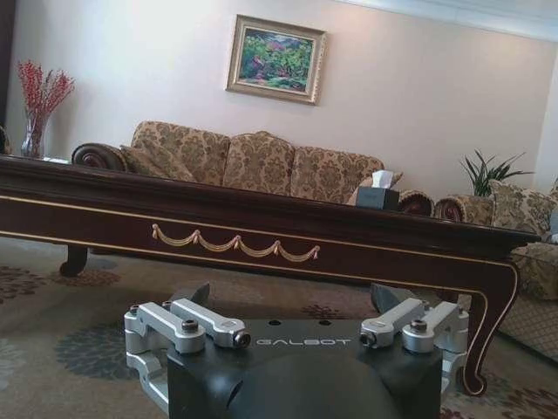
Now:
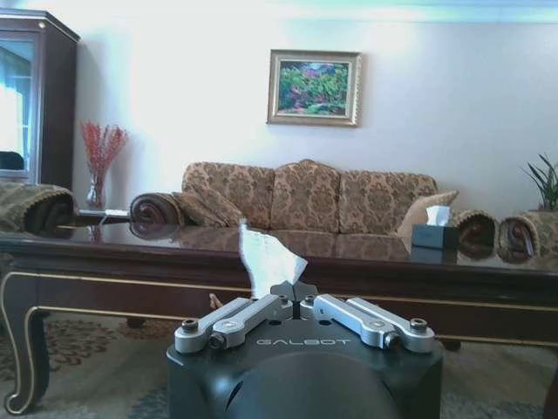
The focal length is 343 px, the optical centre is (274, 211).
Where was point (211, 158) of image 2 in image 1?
[165, 119]
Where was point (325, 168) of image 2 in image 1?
[281, 142]
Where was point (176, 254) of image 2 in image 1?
[119, 178]
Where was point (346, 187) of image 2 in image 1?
[299, 161]
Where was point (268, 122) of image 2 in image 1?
[228, 89]
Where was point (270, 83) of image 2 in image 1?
[233, 49]
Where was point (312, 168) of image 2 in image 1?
[268, 140]
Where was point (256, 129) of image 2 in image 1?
[214, 95]
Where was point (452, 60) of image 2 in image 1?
[410, 52]
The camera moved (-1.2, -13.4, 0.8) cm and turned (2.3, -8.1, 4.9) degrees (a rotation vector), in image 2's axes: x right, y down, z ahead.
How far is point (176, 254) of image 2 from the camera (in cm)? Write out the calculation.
Match in image 1: (119, 178)
Lens distortion: small
Corrected for the turn = (119, 178) rotated by (-2.3, 8.1, -4.9) degrees = (173, 204)
Parallax in y = 204 - 254 = -50 px
Pixels from centre = 204 - 211 = -7 px
Depth = (focal length · move down - pixels from centre · move ahead) / parallax = (343 · (-13.4) - (-7) · 0.8) / (-50) = (-4596.2 - (-5.6)) / (-50) = -4590.6 / (-50) = 91.8 cm
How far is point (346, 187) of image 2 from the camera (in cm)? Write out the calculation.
Match in image 1: (299, 161)
Lens distortion: small
Corrected for the turn = (299, 161) rotated by (-2.3, 8.1, -4.9) degrees = (344, 170)
Parallax in y = 170 - 187 = -17 px
Pixels from centre = 170 - 211 = -41 px
Depth = (focal length · move down - pixels from centre · move ahead) / parallax = (343 · (-13.4) - (-41) · 0.8) / (-17) = (-4596.2 - (-32.8)) / (-17) = -4563.4 / (-17) = 268.4 cm
